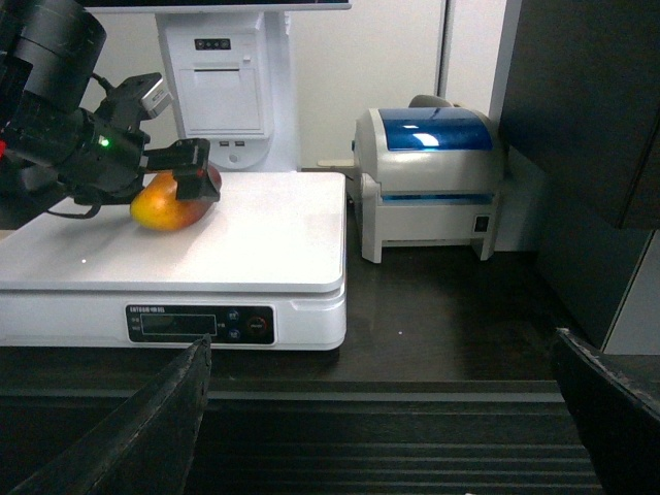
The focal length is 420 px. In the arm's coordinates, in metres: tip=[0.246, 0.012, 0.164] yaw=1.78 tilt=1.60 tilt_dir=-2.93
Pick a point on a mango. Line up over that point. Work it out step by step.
Mango: at (169, 203)
Where the gripper would land: below the image
Gap right in the image ≈ -0.182 m
Gap up in the image ≈ 0.307 m
Image right, in the arm's axes = (cos(yaw), sin(yaw)) = (cos(1.78), sin(1.78)) = (-0.208, 0.978)
Image up, in the arm's axes = (-sin(yaw), cos(yaw)) = (-0.978, -0.208)
Move = gap right · image right + gap up · image up = -0.182 · (-0.208, 0.978) + 0.307 · (-0.978, -0.208) = (-0.262, -0.242) m
Goal = tip + move = (0.246, 0.012) + (-0.262, -0.242) = (-0.016, -0.230) m
Length of the move = √((-0.262)² + (-0.242)²) = 0.357 m
Already lined up (within 0.02 m)? 0.357 ≥ 0.02, so no
